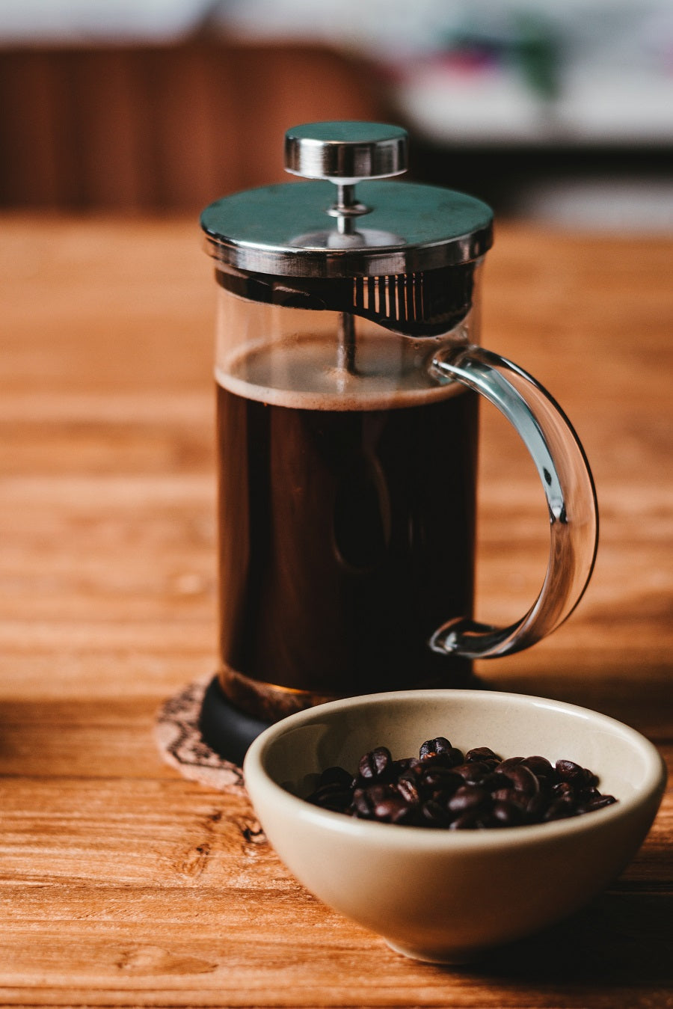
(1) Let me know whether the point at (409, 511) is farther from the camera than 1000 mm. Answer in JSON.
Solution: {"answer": false}
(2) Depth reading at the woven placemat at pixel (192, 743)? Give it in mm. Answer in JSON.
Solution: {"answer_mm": 571}
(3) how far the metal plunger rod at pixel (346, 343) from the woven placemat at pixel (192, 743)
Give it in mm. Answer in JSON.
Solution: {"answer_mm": 137}
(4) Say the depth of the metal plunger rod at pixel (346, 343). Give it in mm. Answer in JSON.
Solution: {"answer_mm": 536}
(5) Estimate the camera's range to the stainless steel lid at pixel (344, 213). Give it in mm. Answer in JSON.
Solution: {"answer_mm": 528}
